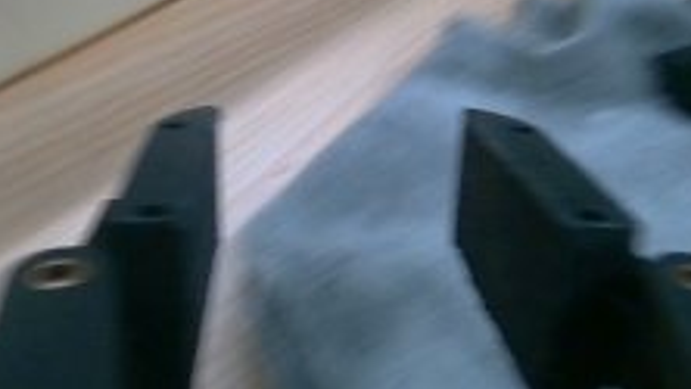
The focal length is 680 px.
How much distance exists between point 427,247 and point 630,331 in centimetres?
6.4

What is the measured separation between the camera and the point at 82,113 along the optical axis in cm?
16.5

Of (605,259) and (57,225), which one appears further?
(57,225)

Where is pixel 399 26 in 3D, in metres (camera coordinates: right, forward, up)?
(0.016, 0.201, 0.050)

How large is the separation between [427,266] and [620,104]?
8.4 centimetres

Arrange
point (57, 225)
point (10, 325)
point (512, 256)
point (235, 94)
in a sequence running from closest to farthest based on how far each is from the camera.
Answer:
point (10, 325) < point (512, 256) < point (57, 225) < point (235, 94)

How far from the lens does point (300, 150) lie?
170mm

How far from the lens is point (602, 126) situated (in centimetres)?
17.9

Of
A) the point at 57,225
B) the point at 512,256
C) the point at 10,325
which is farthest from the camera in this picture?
the point at 57,225

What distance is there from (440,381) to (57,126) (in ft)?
0.360

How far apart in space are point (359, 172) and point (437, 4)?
0.261 ft

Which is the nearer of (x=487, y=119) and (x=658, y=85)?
(x=487, y=119)

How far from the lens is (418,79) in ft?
0.590

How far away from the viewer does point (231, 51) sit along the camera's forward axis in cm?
18.5

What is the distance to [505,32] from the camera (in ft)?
0.603

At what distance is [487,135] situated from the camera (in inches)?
3.71

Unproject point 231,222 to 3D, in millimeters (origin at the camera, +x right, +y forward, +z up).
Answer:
(-26, 155, -6)

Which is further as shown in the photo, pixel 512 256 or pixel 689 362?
pixel 512 256

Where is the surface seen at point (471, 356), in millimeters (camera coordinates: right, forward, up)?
(20, 118, -27)

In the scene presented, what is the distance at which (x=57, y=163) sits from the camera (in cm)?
15.6

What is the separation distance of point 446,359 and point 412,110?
0.072 m

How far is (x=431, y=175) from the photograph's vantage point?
0.161 m
